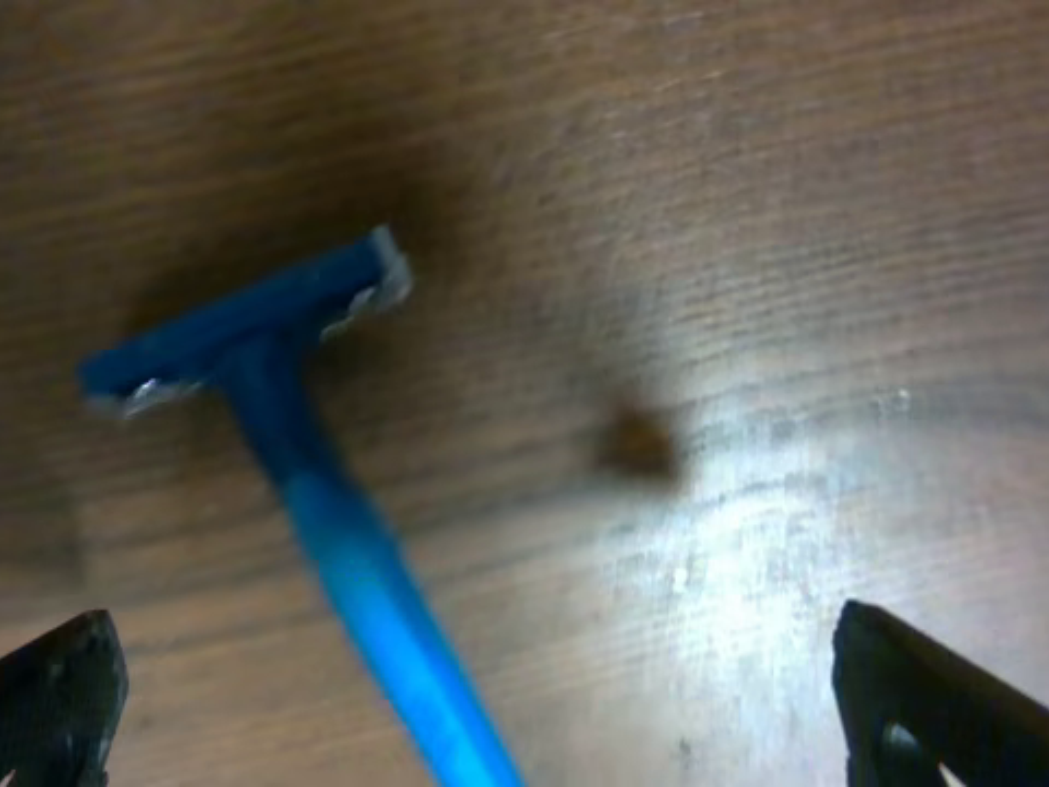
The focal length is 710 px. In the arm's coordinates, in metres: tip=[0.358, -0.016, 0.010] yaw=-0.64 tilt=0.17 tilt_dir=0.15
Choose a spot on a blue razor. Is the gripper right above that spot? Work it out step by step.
Blue razor: at (296, 438)
Where the gripper would land: (436, 569)
Gap right in the image: about -0.020 m
Gap up in the image: about 0.025 m
Image right, in the arm's axes = (cos(yaw), sin(yaw)) = (cos(-0.64), sin(-0.64)) = (0.802, -0.597)
Image up, in the arm's axes = (-sin(yaw), cos(yaw)) = (0.597, 0.802)
Move = gap right * image right + gap up * image up = -0.020 * (0.802, -0.597) + 0.025 * (0.597, 0.802) = (-0.001, 0.032) m
Target = tip + move = (0.358, -0.016) + (-0.001, 0.032) = (0.357, 0.016) m
Distance to move = sqrt((-0.001)^2 + 0.032^2) = 0.032 m
Lined up (within 0.02 m)? 0.032 >= 0.02, so no
